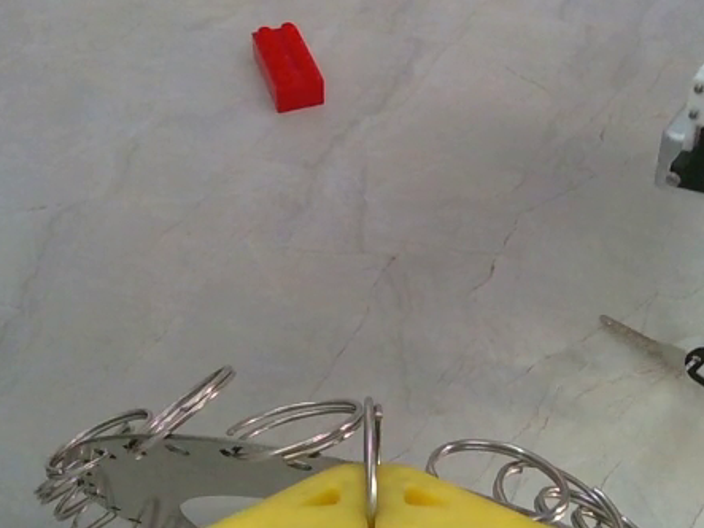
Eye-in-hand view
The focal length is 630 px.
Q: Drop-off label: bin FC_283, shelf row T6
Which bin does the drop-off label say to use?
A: Bin FC_283
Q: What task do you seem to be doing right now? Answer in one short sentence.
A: I seem to be handling a bunch of metal rings with my gripper.
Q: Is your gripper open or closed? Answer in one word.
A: Closed
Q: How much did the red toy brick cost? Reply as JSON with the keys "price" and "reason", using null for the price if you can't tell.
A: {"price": null, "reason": "The photo doesn't show what the brick cost."}
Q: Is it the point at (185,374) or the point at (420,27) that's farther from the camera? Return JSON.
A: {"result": "point at (420,27)"}
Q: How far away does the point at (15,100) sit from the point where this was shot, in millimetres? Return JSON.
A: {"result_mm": 404}
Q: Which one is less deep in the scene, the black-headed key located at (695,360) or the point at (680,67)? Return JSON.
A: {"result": "black-headed key located at (695,360)"}
